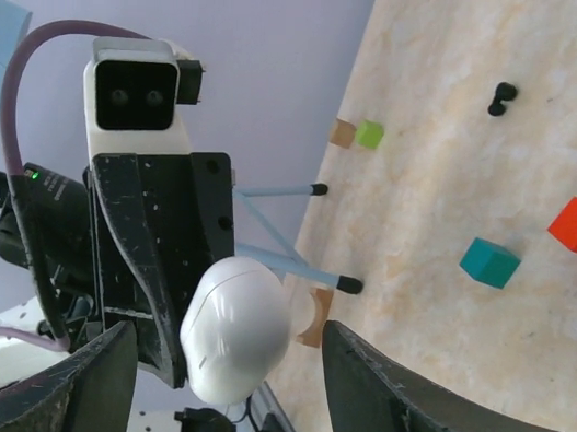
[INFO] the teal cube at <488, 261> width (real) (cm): 3.4
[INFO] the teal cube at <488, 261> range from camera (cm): 33.0
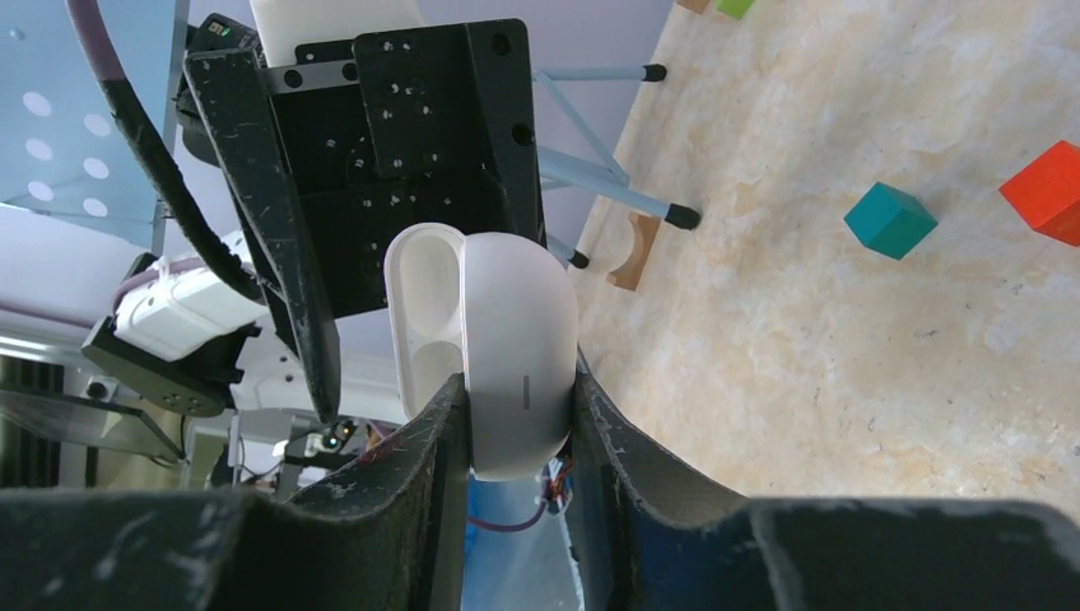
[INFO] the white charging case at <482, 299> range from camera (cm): 11.6
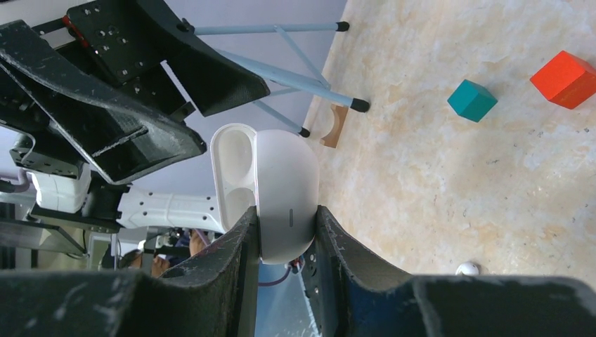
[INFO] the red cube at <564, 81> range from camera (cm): 19.7
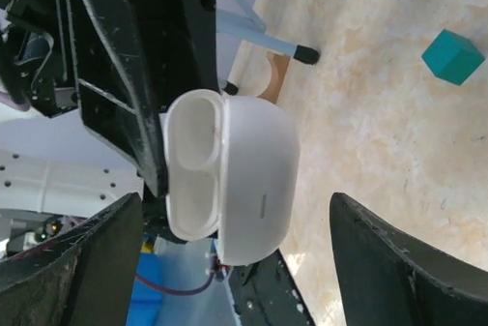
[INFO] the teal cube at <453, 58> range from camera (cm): 27.6
